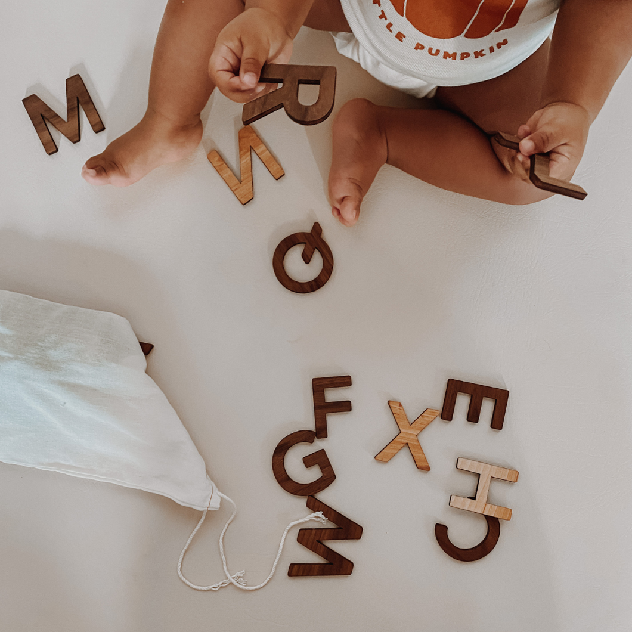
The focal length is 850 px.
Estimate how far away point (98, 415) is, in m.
0.765
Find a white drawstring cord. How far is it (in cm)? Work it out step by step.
Pixel: (241, 574)
Endpoints: (177, 575), (325, 518)
Apparent size = √((325 − 177)² + (575 − 518)²) = 159 px
Actual size ≈ 14.4 cm
Depth = focal length × actual size ÷ apparent size = 850 × 14.4 ÷ 159 = 77.0 cm
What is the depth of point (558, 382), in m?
0.814
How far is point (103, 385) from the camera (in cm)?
77.1
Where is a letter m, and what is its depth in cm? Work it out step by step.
Pixel: (71, 114)
Endpoints: (34, 127), (92, 102)
Apparent size = √((92 − 34)² + (127 − 102)²) = 63 px
Actual size ≈ 6.2 cm
Depth = focal length × actual size ÷ apparent size = 850 × 6.2 ÷ 63 = 83.7 cm
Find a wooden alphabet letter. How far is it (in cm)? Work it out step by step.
Pixel: (292, 93)
Endpoints: (243, 106), (335, 84)
Apparent size = √((335 − 243)² + (106 − 84)²) = 95 px
Actual size ≈ 7.1 cm
Depth = focal length × actual size ÷ apparent size = 850 × 7.1 ÷ 95 = 63.5 cm
